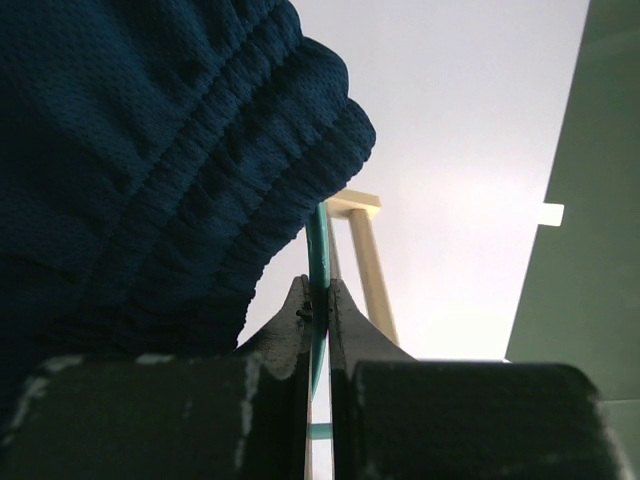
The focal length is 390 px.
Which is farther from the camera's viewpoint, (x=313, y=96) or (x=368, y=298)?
(x=368, y=298)

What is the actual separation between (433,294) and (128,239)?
45.9cm

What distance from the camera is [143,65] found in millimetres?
81

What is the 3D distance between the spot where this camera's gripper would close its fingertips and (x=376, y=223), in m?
0.312

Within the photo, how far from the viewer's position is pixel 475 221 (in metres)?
0.505

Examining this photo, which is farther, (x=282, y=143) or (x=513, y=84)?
(x=513, y=84)

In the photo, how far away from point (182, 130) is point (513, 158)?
0.510m

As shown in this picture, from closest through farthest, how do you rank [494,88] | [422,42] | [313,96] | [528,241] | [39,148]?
[39,148] < [313,96] < [422,42] < [494,88] < [528,241]

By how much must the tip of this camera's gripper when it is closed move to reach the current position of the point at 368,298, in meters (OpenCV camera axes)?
(0.032, 0.022, 0.124)

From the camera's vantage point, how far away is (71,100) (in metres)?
0.074

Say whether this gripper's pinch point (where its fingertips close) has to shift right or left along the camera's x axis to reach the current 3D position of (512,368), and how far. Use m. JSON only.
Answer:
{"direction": "right", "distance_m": 0.018}

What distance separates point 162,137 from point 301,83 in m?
0.036

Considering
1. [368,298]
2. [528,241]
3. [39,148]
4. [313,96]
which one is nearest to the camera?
[39,148]

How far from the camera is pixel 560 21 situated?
0.501 m

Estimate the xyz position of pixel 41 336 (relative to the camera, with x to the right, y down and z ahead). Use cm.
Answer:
(-6.8, 2.3, 9.4)

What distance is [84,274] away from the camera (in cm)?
9.1

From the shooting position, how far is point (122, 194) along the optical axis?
0.087 meters

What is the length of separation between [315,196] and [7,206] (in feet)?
0.227

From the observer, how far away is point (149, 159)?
0.088m

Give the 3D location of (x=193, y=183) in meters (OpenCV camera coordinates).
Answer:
(-0.032, -0.015, 0.096)

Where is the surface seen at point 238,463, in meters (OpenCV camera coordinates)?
(-0.007, 0.018, 0.032)

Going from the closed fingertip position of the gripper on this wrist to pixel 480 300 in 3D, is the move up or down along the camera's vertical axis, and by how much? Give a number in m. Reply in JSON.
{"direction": "down", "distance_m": 0.063}

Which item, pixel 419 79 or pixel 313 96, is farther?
pixel 419 79

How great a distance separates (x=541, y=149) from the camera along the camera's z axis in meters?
0.524

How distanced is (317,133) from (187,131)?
0.110ft

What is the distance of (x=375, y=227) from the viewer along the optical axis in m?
0.454

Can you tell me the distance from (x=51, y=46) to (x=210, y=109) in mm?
32
